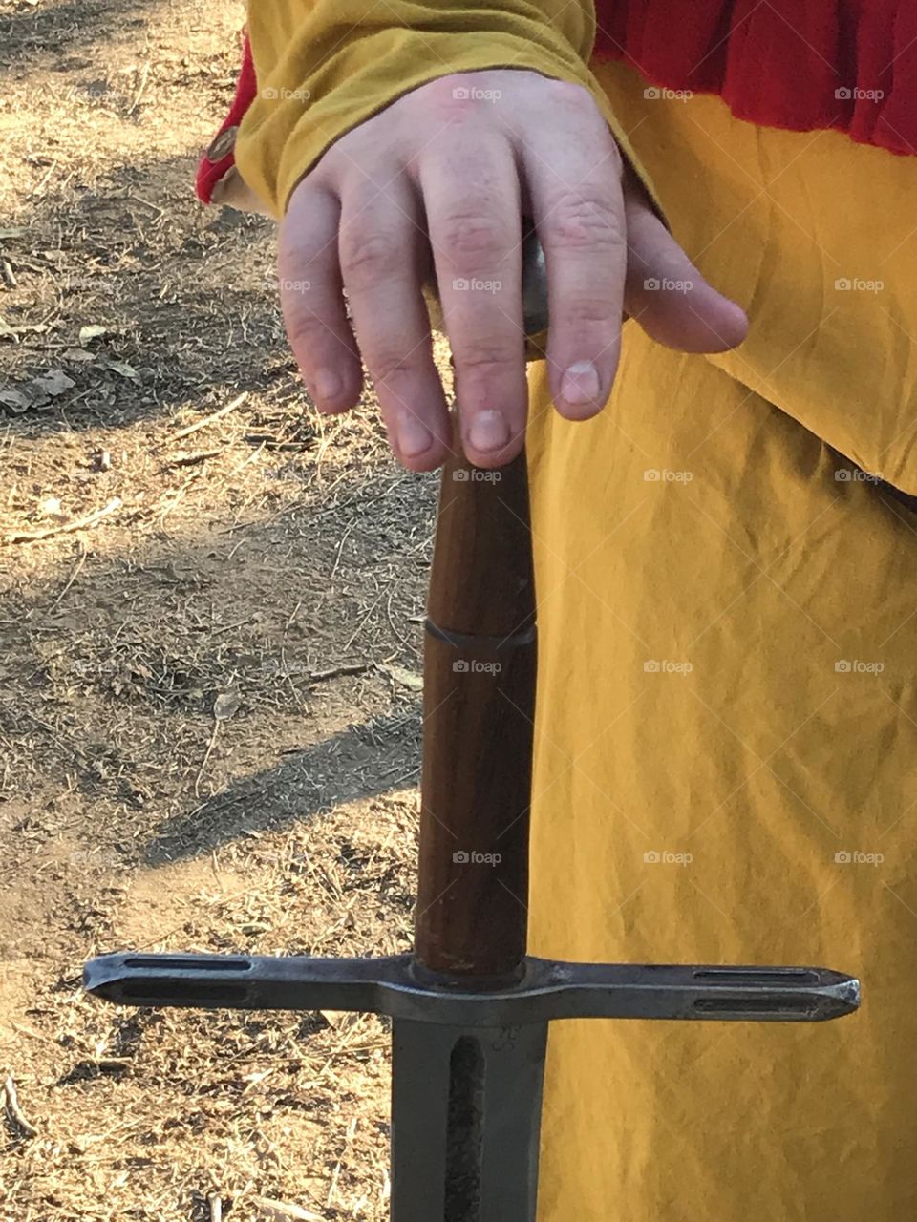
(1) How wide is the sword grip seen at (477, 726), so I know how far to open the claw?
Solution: 1.2 inches
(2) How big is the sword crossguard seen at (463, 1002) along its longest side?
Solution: 8.6 inches
